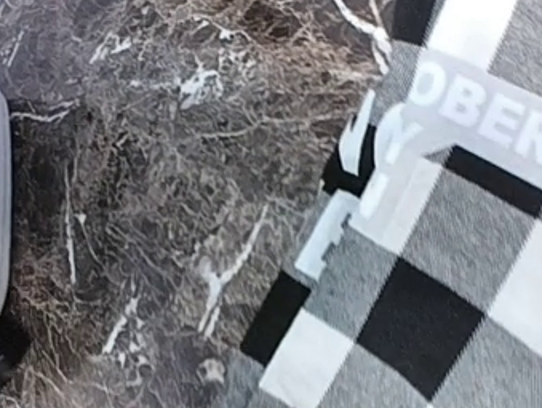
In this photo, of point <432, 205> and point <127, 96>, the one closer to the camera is point <432, 205>.
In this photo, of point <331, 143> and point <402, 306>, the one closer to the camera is point <402, 306>.
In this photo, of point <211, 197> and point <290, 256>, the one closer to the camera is point <290, 256>.
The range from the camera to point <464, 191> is 18 centimeters.
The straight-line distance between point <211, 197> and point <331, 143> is 7 centimeters.
